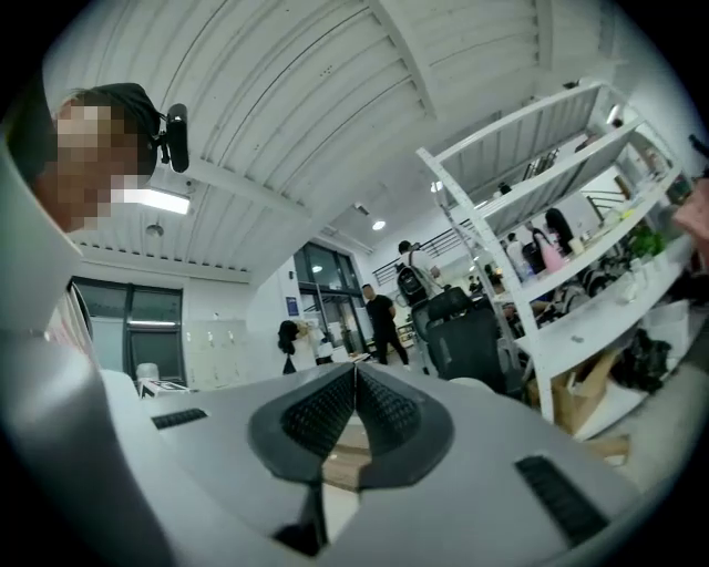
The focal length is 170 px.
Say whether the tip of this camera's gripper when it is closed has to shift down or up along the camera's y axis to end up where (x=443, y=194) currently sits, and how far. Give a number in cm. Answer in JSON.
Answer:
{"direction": "up", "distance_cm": 68.7}

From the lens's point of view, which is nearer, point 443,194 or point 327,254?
point 443,194

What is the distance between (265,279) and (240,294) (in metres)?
0.538

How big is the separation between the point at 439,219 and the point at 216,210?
23.535ft

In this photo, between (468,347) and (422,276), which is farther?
(422,276)

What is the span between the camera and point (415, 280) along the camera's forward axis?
5.772 ft

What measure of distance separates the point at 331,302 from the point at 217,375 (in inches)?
146.04

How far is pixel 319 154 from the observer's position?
148.5cm

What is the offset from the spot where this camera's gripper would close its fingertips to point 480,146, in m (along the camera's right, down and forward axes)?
(0.767, -0.864, 0.608)

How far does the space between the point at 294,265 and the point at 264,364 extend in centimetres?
253.6

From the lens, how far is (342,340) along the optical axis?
15.209 feet

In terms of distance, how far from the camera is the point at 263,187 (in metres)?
1.571

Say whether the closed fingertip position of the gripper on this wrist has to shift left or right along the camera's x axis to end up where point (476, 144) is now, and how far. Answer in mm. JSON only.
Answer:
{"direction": "right", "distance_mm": 725}

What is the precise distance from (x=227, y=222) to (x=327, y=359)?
122.79 inches

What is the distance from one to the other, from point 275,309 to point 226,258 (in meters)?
1.350

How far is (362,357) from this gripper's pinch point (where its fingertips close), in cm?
322.5

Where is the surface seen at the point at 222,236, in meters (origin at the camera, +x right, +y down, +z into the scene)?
(-1.870, -0.607, 1.950)

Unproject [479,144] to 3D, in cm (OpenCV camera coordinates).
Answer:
(73.9, -80.8, 69.7)

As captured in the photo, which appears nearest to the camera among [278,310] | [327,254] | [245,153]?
[245,153]

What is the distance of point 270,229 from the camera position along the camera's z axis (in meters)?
2.219

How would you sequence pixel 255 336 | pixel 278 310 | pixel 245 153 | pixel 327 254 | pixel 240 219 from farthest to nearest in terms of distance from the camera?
pixel 327 254, pixel 278 310, pixel 255 336, pixel 240 219, pixel 245 153

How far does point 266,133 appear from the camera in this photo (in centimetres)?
110.6

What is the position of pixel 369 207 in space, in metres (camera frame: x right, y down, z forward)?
(0.510, -2.610, 5.766)

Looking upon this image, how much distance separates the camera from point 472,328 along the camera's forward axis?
94.9 centimetres

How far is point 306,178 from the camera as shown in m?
1.709

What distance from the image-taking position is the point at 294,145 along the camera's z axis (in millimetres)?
1312

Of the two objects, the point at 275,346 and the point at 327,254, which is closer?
the point at 275,346
